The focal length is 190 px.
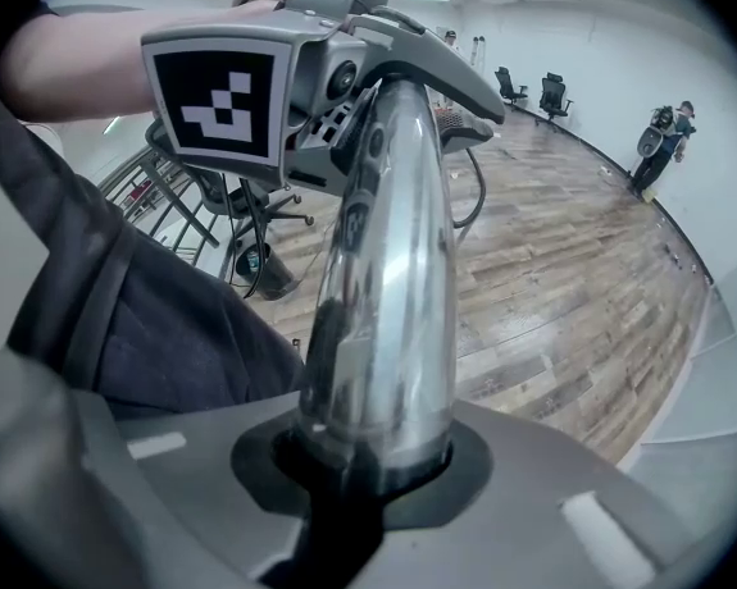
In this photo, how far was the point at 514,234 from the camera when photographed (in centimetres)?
105.0

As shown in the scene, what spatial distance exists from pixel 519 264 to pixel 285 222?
1627 millimetres

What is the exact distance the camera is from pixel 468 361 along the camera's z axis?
0.751 meters

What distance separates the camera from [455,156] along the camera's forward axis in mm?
1632

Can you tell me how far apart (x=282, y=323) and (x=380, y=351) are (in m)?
1.013

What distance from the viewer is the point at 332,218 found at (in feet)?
4.346

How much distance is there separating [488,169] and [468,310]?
5.042ft

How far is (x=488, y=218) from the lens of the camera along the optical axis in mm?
1144

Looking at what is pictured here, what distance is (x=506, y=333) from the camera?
778 mm

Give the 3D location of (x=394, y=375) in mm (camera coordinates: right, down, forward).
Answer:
(9, 28, 63)

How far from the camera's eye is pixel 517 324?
0.787 metres

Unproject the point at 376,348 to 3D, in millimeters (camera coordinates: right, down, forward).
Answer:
(3, 18, 64)

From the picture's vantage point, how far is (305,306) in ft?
3.253

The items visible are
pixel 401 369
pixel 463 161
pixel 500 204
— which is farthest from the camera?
pixel 463 161

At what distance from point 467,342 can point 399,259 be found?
0.872 meters

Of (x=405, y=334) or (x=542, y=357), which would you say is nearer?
(x=405, y=334)

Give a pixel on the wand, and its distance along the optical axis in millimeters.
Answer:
(387,266), 65 millimeters

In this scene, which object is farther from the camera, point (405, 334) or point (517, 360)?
point (517, 360)
